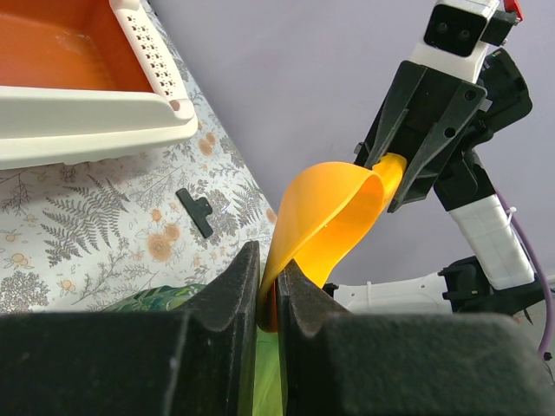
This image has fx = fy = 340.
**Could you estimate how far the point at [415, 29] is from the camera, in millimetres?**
663

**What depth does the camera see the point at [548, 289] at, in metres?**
0.457

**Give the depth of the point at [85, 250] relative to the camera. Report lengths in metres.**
0.442

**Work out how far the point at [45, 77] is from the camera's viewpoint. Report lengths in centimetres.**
47.9

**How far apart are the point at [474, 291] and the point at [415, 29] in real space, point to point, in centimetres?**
50.3

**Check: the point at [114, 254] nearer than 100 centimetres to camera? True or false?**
True

